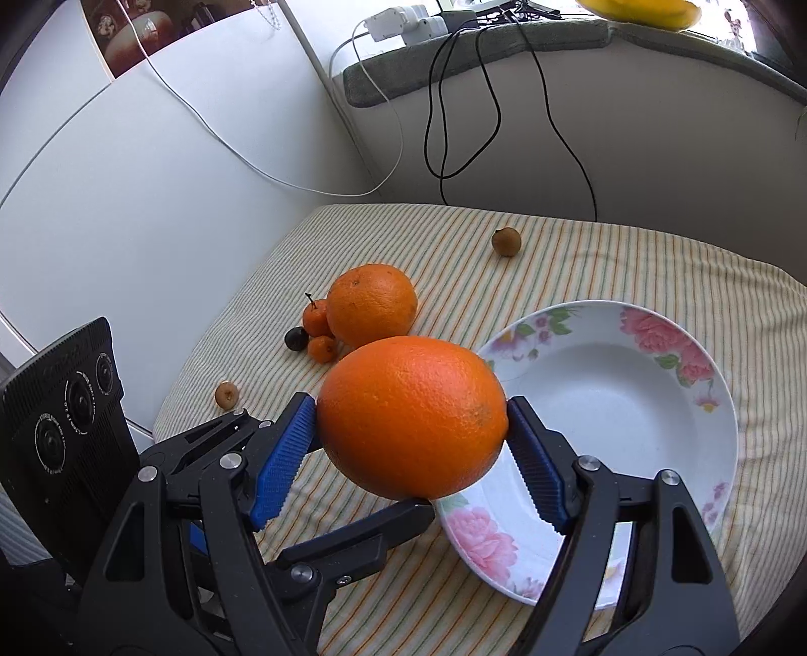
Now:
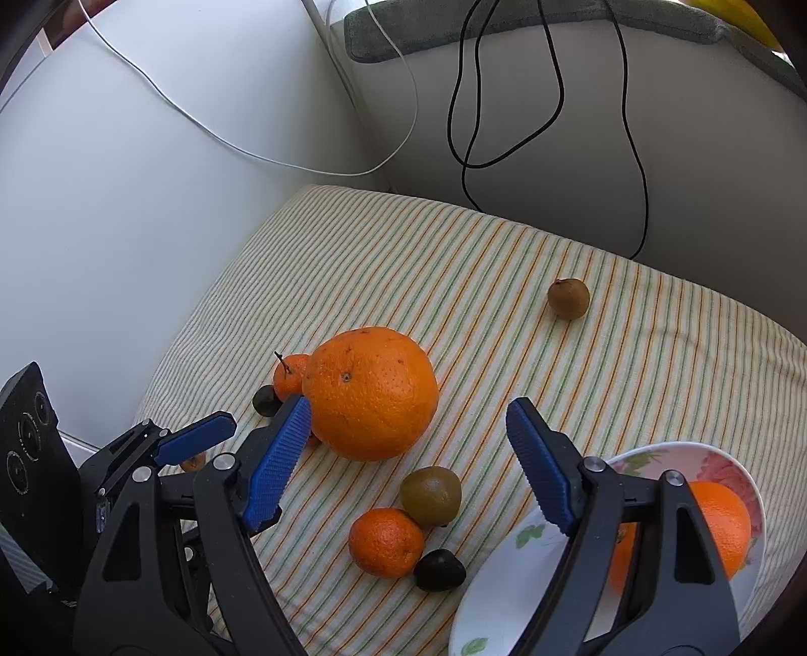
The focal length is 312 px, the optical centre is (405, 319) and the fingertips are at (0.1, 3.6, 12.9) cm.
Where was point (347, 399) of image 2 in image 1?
[356, 293]
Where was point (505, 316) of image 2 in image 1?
[464, 261]
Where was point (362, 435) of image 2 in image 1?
[366, 314]
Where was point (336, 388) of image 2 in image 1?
[348, 289]
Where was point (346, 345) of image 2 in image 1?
[355, 270]
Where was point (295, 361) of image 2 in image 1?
[318, 301]
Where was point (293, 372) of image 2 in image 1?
[318, 307]
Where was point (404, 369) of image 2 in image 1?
[391, 276]
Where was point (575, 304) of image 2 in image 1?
[510, 242]
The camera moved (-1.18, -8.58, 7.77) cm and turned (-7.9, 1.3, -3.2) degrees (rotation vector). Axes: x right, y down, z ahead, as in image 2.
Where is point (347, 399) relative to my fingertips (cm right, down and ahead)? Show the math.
In image 1: (356, 293)
Lens distortion: small
Without the rotation = (356, 293) rotated by (7.9, -1.3, 3.2) degrees = (350, 246)
Shift in y = 246 - 399 = -153 px
Pixels from centre = 246 - 319 = -73 px
Depth = (focal length * move down - pixels from centre * move ahead) / shift = (312 * (-8.58) - (-73) * 7.77) / (-153) = (-2676.96 - (-567.21)) / (-153) = -2109.75 / (-153) = 13.8 cm
Right of the camera: about -2.7 cm
Down from the camera: about 3.7 cm
Offset = (right, down, depth) - fingertips = (-2.7, 3.7, 13.8) - (0.1, 3.6, 12.9) = (-2.8, 0.1, 0.9) cm
Between the fingers? maybe
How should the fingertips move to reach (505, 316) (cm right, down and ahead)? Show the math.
In image 1: (464, 261)
Lens distortion: small
Without the rotation = (464, 261) rotated by (7.9, -1.3, 3.2) degrees = (463, 219)
Shift in y = 219 - 316 = -97 px
Pixels from centre = 219 - 319 = -100 px
Depth = (focal length * move down - pixels from centre * move ahead) / shift = (312 * (-8.58) - (-100) * 7.77) / (-97) = (-2676.96 - (-777)) / (-97) = -1899.96 / (-97) = 19.6 cm
Right of the camera: about 6.5 cm
Down from the camera: about -0.2 cm
Offset = (right, down, depth) - fingertips = (6.5, -0.2, 19.6) - (0.1, 3.6, 12.9) = (6.4, -3.8, 6.7) cm
Between the fingers? no
